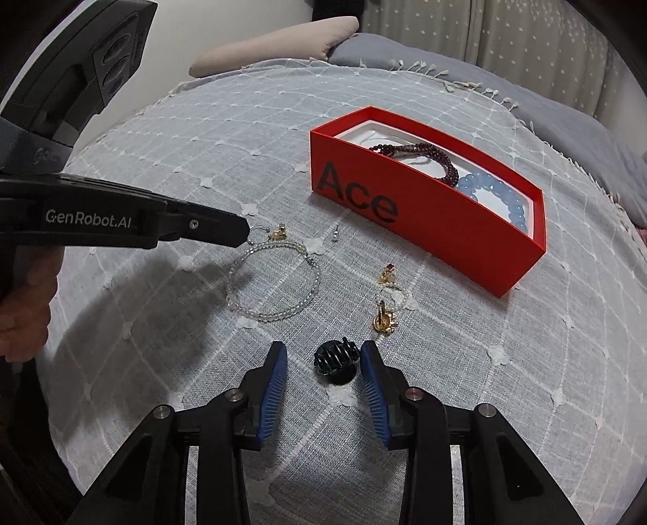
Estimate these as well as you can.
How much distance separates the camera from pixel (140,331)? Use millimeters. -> 137 mm
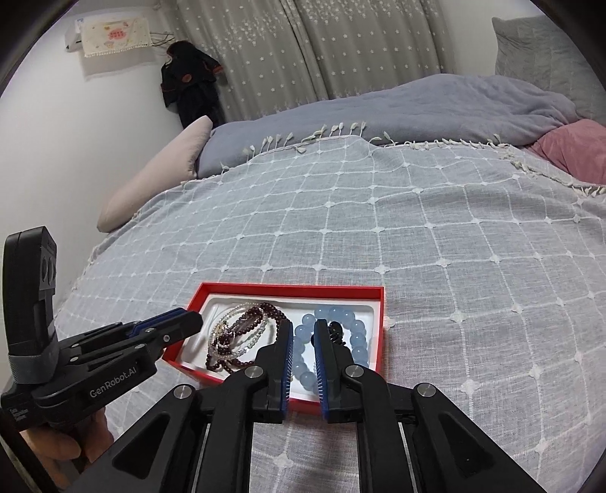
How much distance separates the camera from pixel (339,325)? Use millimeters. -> 164 mm
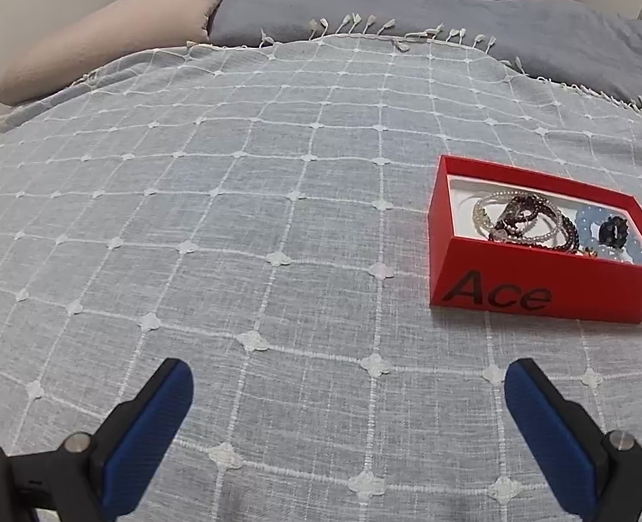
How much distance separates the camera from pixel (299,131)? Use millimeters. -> 394 mm
